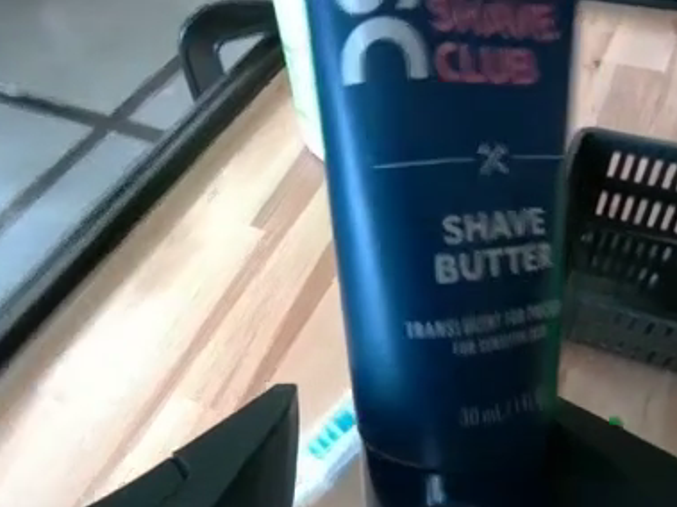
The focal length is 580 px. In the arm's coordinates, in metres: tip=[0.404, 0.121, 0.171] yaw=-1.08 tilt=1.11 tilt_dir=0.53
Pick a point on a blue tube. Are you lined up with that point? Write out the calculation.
Blue tube: pixel (442, 66)
Going straight down, the gripper lands at: (409, 423)
Offset right in the picture ≈ 0.005 m
Offset up in the picture ≈ 0.001 m
Picture right, in the arm's axes = (cos(yaw), sin(yaw)) = (cos(-1.08), sin(-1.08)) = (0.471, -0.882)
Picture up, in the arm's axes = (-sin(yaw), cos(yaw)) = (0.882, 0.471)
Move = offset right × picture right + offset up × picture up = 0.005 × (0.471, -0.882) + 0.001 × (0.882, 0.471) = (0.003, -0.004) m
Goal = tip + move = (0.404, 0.121) + (0.003, -0.004) = (0.407, 0.117) m
Length of the move = √(0.003² + (-0.004)²) = 0.005 m
Lined up (within 0.02 m)? 0.005 < 0.02, so yes
